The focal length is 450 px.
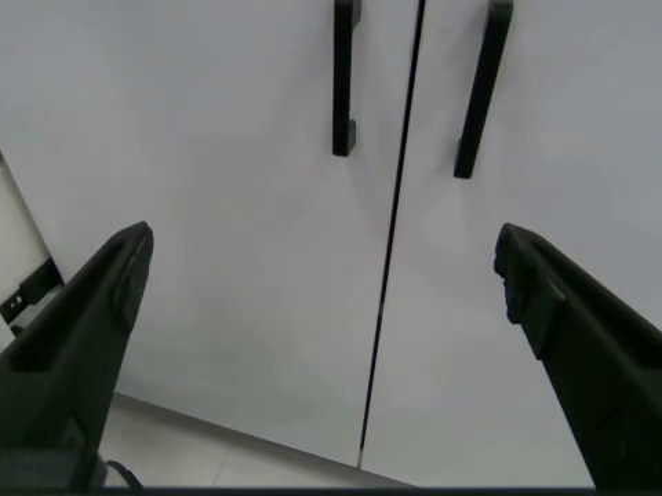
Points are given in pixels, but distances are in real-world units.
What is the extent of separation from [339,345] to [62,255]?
1.105 feet

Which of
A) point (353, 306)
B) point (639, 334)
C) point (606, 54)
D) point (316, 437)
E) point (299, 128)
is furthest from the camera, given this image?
point (316, 437)

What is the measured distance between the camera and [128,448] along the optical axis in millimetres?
689

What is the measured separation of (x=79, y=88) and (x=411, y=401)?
1.457ft

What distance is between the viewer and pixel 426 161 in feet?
1.04

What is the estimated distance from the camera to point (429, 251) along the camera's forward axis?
36.4 cm

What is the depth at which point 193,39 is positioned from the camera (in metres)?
0.30

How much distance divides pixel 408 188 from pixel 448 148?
0.04 metres

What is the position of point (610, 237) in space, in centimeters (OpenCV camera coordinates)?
(18.9, -0.7, 32.0)

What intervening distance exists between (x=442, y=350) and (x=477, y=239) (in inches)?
5.41

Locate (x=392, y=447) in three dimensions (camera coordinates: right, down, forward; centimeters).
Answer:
(7.7, 25.2, 57.5)

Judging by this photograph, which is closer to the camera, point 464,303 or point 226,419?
point 464,303

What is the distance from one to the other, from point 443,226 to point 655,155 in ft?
0.43

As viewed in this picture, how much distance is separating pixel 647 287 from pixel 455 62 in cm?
21.5

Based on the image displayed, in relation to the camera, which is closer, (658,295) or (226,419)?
(658,295)

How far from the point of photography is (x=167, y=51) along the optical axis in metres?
0.31

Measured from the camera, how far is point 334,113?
0.28 meters

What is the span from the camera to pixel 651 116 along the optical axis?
0.27m

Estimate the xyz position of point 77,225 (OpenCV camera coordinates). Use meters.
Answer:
(-0.270, -0.024, 0.462)

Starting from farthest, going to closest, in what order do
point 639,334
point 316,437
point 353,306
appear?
point 316,437 > point 353,306 > point 639,334

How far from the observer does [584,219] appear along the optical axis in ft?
1.04

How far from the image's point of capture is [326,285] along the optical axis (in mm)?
419
